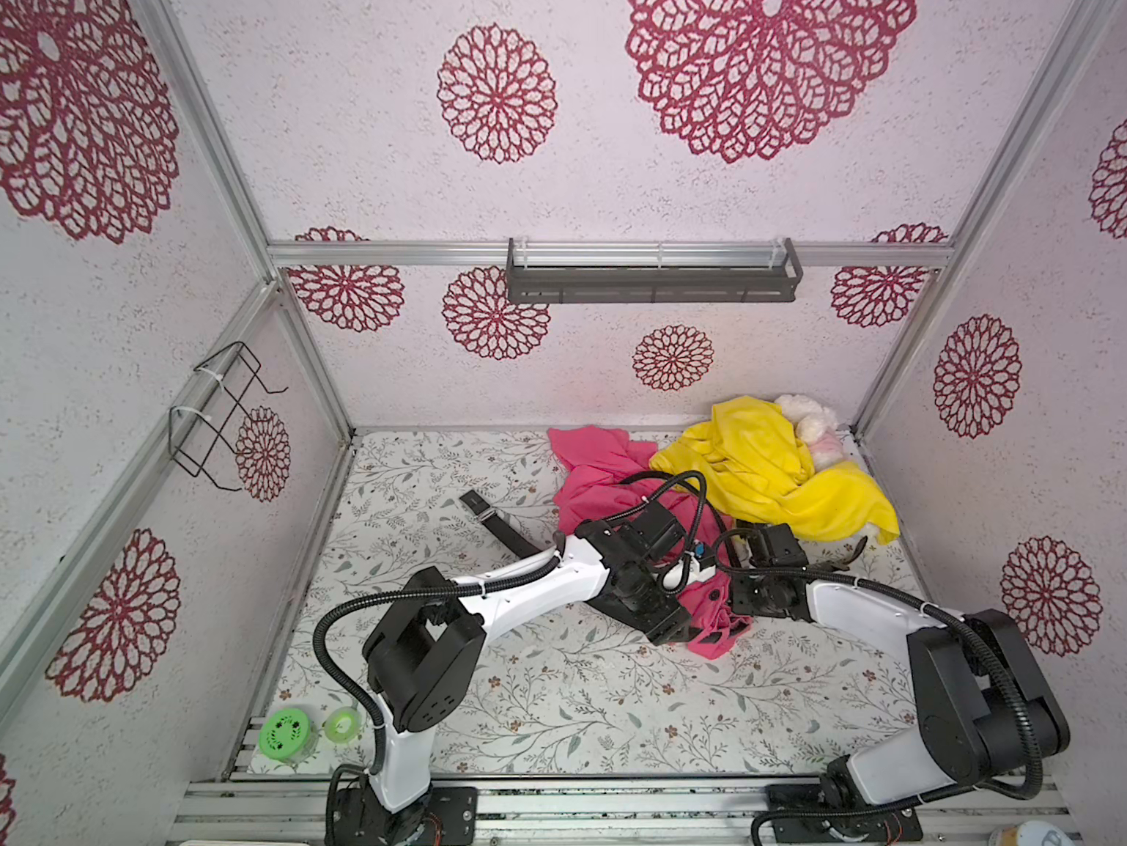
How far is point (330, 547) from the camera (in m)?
1.04
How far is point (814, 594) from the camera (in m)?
0.65
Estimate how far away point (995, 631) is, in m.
0.48
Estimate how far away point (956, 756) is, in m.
0.46
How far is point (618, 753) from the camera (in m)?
0.81
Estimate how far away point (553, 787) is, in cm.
78.9
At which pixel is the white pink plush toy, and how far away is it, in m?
(829, 443), 1.069 m
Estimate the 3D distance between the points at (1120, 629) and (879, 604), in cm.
39.9
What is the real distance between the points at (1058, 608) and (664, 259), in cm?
79.6
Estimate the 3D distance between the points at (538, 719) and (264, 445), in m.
0.67
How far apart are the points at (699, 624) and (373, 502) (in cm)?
68.5
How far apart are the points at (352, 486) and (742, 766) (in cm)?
89.1
